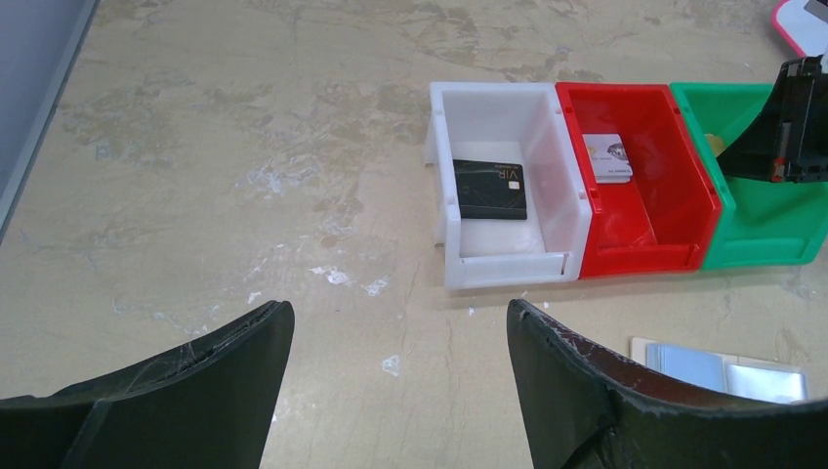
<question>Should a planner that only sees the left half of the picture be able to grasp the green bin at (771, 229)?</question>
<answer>no</answer>
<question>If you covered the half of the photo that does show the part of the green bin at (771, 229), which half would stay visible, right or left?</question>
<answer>left</answer>
